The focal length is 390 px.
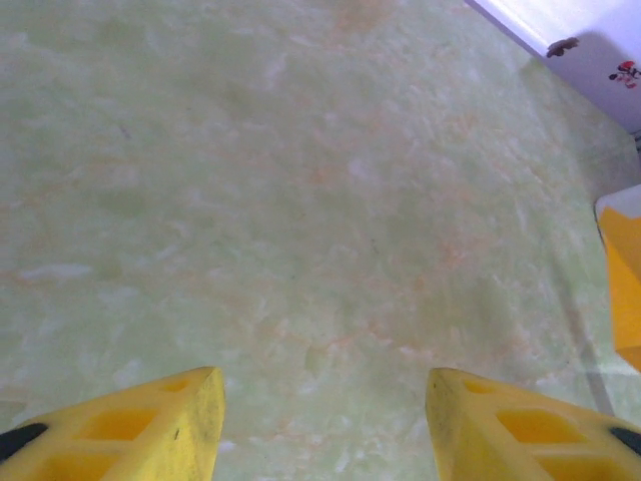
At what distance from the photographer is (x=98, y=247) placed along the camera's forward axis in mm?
208

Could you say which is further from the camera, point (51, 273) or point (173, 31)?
point (173, 31)

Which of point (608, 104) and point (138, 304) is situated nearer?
point (138, 304)

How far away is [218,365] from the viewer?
0.225 metres

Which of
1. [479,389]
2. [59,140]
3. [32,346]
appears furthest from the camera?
[59,140]

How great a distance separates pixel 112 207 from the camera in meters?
0.217

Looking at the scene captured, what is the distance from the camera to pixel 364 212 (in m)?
0.316

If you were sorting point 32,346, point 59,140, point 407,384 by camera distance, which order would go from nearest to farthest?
point 32,346
point 59,140
point 407,384

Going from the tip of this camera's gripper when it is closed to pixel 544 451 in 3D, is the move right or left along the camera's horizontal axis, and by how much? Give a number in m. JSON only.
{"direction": "right", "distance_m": 0.032}

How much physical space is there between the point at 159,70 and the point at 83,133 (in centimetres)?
6.7

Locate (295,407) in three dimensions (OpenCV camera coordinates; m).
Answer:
(-0.015, 0.104, 0.244)

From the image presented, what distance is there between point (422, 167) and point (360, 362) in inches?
7.54

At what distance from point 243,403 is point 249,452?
27mm

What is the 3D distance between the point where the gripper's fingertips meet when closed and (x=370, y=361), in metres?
0.198

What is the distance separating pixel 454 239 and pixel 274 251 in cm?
18.7

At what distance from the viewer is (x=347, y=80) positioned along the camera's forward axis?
345 millimetres

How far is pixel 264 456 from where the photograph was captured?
22.6 centimetres

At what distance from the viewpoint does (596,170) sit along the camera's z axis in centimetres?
59.2

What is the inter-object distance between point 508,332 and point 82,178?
1.217ft

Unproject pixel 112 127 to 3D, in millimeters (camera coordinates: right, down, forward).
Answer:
(-121, -66, 228)

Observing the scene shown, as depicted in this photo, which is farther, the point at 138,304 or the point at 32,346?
the point at 138,304

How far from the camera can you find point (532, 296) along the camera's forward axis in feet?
1.358

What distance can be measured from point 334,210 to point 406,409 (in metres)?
0.156

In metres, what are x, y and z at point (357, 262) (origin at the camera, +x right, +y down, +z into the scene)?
(0.028, 0.017, 0.299)

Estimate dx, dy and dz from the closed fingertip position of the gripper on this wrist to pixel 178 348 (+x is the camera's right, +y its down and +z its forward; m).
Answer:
(-0.079, 0.030, 0.121)

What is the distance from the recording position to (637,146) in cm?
72.7

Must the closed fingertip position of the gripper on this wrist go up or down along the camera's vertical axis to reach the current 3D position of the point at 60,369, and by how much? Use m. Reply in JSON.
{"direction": "down", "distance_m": 0.032}
